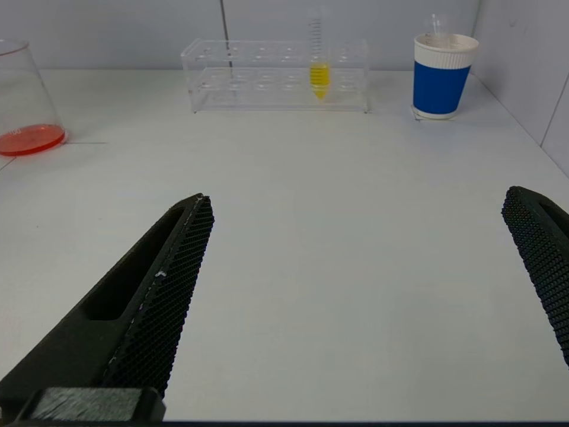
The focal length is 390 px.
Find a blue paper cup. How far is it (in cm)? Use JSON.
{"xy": [445, 51], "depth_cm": 44.1}
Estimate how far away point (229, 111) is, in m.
0.517
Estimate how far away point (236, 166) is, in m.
0.407
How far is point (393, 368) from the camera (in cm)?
22.9
